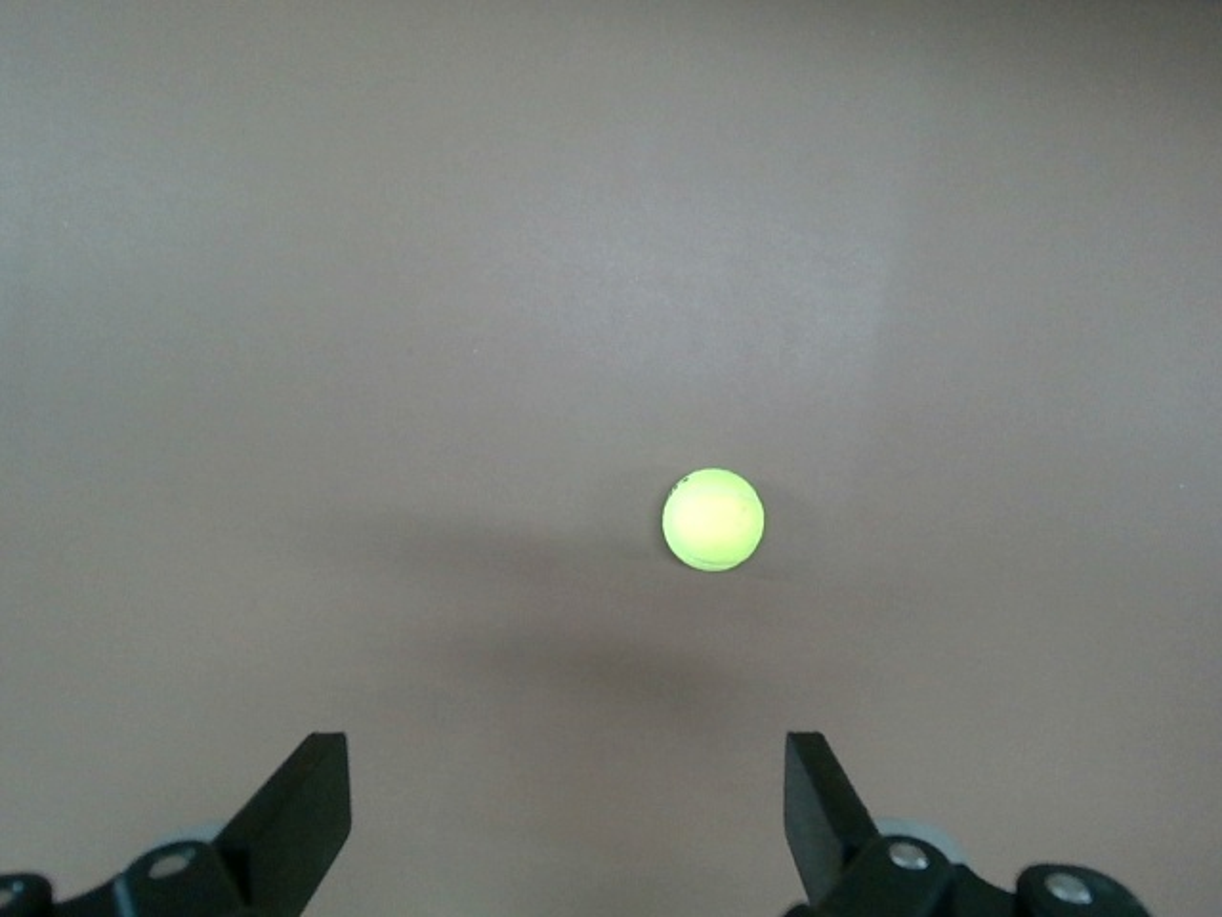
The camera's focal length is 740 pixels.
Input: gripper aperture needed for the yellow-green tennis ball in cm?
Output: 6.3 cm
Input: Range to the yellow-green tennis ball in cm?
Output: 46.5 cm
